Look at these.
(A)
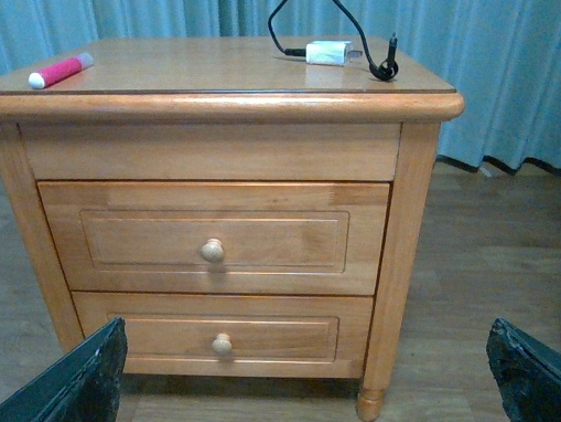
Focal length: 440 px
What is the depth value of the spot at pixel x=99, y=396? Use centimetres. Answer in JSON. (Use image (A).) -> {"result_cm": 8.4}
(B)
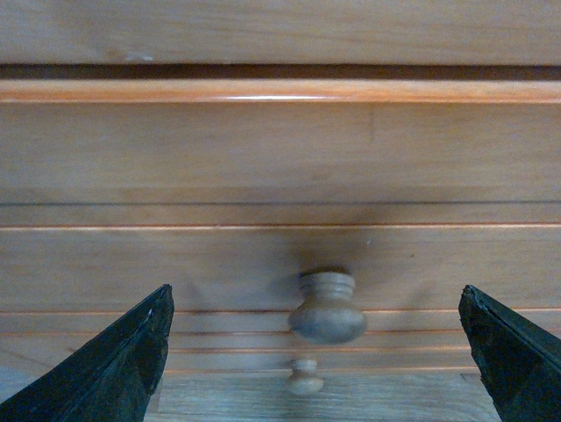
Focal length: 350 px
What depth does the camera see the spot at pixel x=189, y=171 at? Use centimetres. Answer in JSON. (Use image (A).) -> {"result_cm": 45.3}
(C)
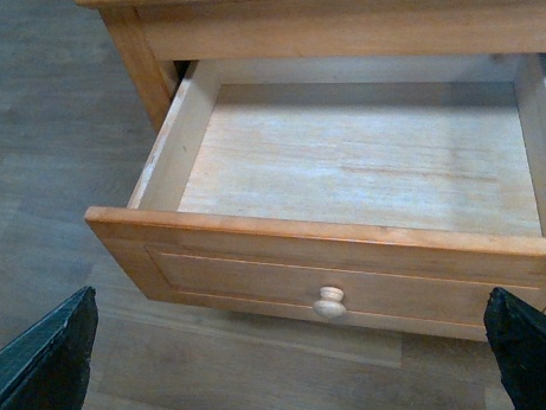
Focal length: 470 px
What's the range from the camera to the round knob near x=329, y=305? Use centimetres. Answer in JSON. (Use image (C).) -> {"result_cm": 35.3}
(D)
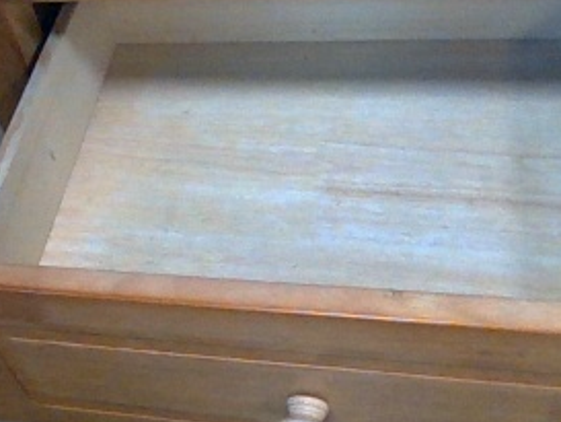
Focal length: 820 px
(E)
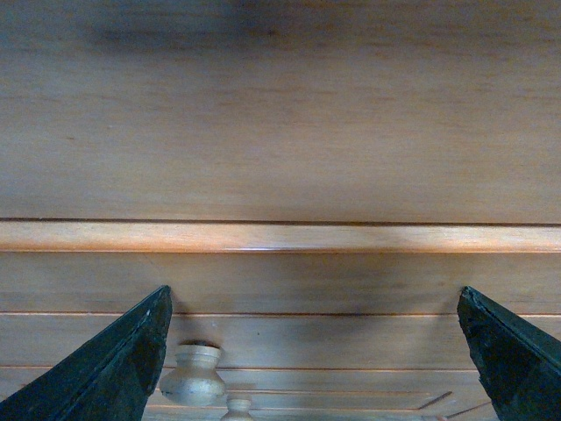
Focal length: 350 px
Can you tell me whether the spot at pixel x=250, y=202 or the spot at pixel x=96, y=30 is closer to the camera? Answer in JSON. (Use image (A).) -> {"result": "spot at pixel x=250, y=202"}
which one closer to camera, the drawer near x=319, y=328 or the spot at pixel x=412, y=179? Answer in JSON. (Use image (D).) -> {"result": "drawer near x=319, y=328"}
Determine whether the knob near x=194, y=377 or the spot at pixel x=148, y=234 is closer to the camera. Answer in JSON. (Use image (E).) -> {"result": "spot at pixel x=148, y=234"}
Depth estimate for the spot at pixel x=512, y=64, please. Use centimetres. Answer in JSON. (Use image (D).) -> {"result_cm": 53.5}
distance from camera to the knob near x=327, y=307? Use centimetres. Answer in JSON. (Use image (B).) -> {"result_cm": 10.1}
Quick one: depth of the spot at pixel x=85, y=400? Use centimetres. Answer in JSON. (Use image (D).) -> {"result_cm": 40.3}
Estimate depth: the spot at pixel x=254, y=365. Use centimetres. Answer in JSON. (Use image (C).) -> {"result_cm": 67.4}
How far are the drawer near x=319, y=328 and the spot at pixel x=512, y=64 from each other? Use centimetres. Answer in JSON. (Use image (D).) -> {"result_cm": 28.6}
